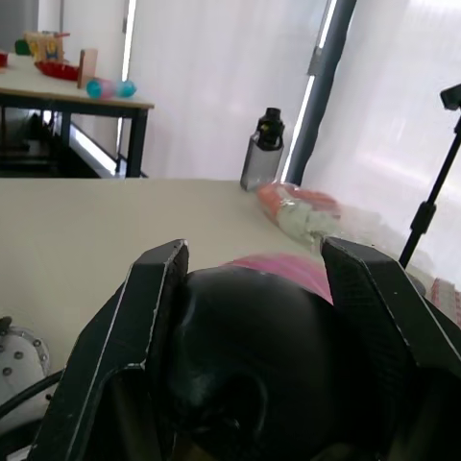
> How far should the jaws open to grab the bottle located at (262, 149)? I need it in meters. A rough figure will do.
About 0.09 m.
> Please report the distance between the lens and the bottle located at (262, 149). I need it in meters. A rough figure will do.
About 0.92 m.
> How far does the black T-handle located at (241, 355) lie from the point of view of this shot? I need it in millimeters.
About 63 mm.
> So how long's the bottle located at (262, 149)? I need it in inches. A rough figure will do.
About 8 in.
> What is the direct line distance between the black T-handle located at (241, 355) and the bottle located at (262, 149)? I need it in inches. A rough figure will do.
About 35 in.
